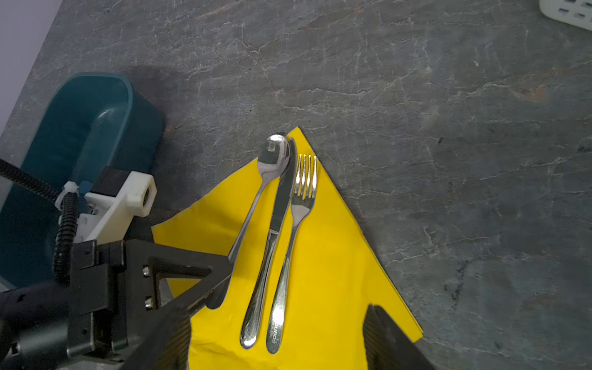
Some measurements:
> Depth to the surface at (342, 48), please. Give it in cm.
30.2
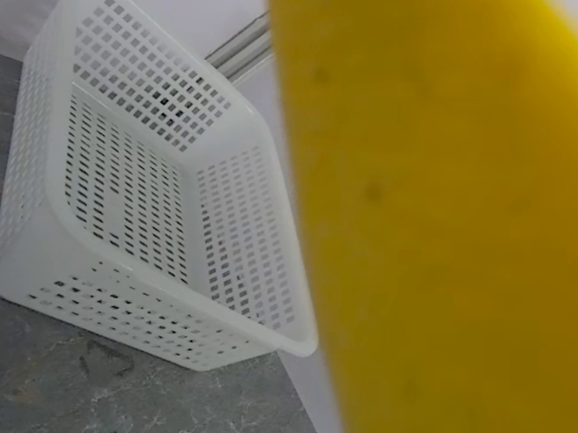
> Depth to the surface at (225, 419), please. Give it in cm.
60.3
